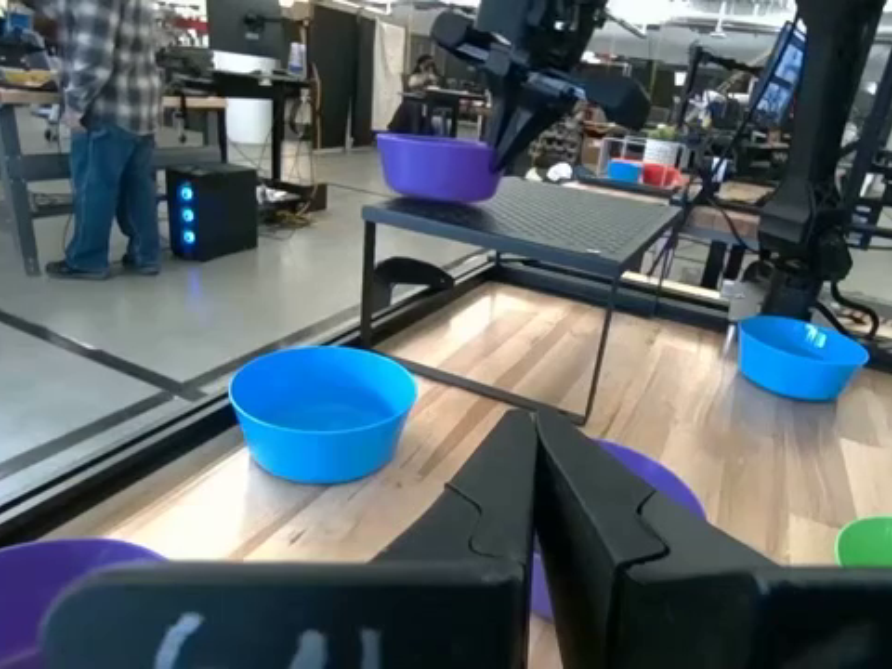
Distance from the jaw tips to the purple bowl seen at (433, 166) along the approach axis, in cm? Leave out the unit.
39.5

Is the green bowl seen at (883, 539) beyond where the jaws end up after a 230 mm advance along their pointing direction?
no

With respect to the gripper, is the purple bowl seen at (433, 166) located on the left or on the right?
left

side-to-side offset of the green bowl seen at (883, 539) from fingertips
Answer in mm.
right by 201

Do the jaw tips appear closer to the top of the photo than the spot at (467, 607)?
yes

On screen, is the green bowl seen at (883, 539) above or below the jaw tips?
below

